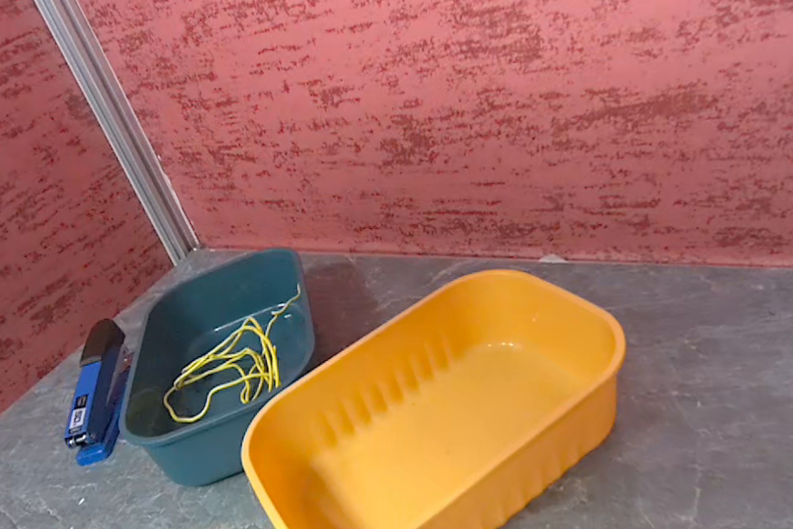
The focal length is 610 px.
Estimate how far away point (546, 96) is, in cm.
52.2
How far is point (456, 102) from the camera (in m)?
0.57
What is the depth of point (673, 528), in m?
0.35
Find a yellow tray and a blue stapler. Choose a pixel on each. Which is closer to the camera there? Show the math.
Yellow tray: pixel (414, 442), depth ≈ 45.5 cm
Blue stapler: pixel (94, 419), depth ≈ 56.5 cm
Compare the depths: 45.5 < 56.5
Closer: yellow tray
